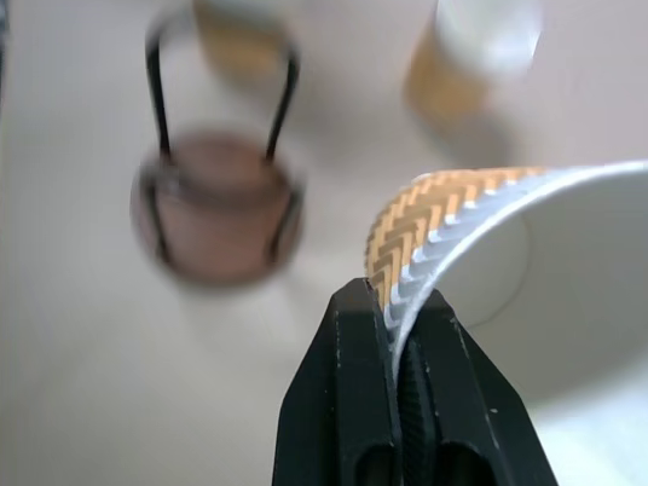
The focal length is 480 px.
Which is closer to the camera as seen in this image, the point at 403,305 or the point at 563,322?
the point at 403,305

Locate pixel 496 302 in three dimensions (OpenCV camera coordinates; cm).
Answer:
(4.8, 1.7, 13.5)

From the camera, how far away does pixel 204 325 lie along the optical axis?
0.29m

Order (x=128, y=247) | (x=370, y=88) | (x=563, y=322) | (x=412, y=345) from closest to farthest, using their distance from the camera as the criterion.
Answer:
(x=412, y=345) → (x=563, y=322) → (x=128, y=247) → (x=370, y=88)

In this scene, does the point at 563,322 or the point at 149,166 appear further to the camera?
the point at 149,166

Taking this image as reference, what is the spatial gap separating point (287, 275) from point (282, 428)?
246 millimetres

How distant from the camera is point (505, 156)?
382 mm

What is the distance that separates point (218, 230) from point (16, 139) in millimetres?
132

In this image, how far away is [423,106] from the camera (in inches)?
14.50

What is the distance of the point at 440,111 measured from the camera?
36.7 cm

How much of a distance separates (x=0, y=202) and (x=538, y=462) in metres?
0.31

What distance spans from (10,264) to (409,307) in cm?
27.5

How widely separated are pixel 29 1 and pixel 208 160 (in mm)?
160

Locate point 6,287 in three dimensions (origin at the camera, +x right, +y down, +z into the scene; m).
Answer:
(-0.176, 0.025, 0.268)

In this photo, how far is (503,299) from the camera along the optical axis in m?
0.14

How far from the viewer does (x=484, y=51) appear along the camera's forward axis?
30.0cm

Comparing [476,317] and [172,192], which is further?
[172,192]

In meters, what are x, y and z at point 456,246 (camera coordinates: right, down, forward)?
(0.019, 0.001, 0.070)

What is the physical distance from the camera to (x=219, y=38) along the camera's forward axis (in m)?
0.30

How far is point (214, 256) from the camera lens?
0.30 meters

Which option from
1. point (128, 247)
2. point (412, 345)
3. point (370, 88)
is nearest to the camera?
point (412, 345)

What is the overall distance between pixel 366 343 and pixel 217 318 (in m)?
0.24

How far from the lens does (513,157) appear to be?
384 mm
